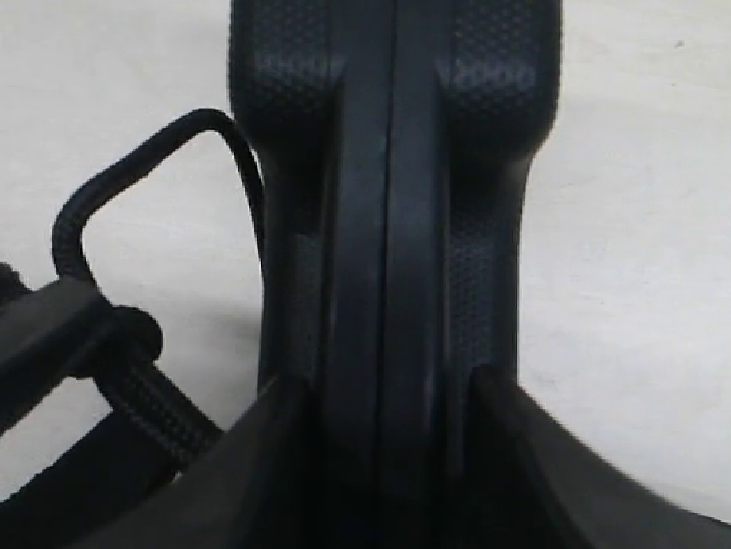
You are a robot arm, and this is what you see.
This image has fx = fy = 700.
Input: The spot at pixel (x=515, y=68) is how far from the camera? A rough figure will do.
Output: Roughly 0.11 m.
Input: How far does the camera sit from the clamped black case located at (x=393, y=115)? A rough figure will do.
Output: 0.11 m.
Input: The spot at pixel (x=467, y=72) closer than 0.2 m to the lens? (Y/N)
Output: Y
